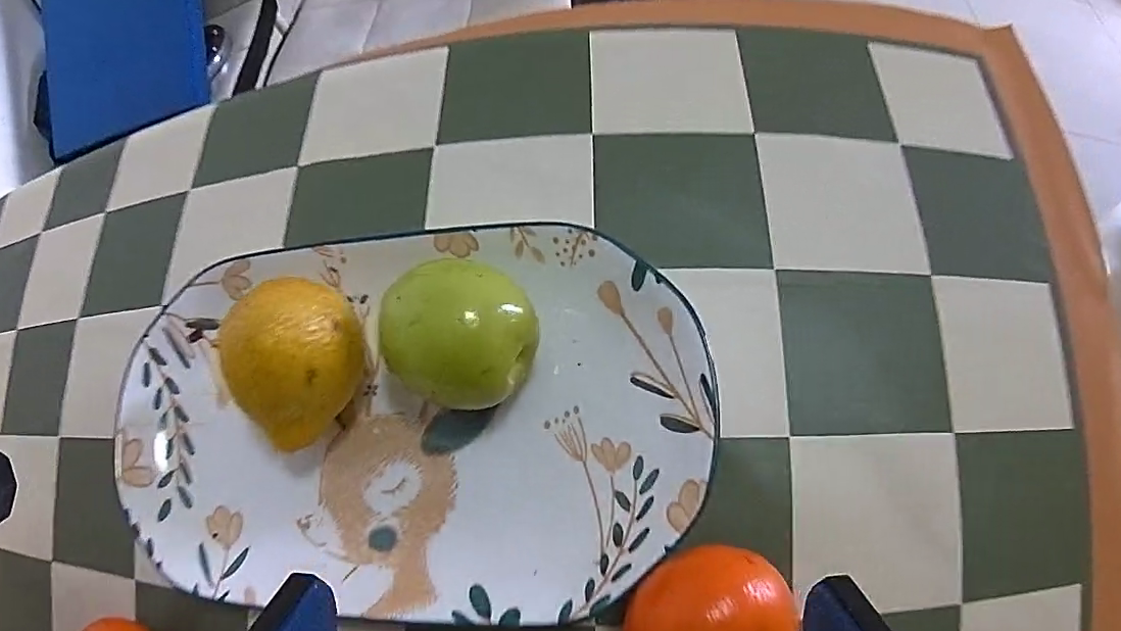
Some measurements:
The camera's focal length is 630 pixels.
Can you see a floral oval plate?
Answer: yes
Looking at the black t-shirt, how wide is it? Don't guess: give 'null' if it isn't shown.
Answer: null
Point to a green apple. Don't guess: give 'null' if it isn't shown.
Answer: <460, 333>
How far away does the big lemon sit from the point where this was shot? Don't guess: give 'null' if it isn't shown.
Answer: 0.213m
